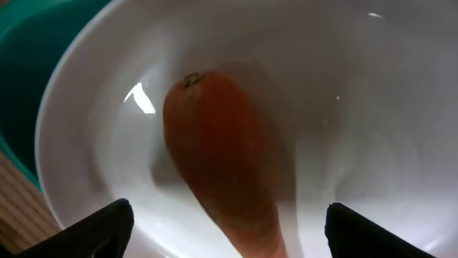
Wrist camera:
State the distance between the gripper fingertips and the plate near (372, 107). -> I'd put it at 70 millimeters.
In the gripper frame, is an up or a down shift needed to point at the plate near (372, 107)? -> The gripper should go up.
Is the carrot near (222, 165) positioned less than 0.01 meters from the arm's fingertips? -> No.
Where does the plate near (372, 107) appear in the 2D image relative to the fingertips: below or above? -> In the 2D image, the plate near (372, 107) is above the fingertips.
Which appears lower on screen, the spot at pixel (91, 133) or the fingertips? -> In the picture, the fingertips appear lower than the spot at pixel (91, 133).
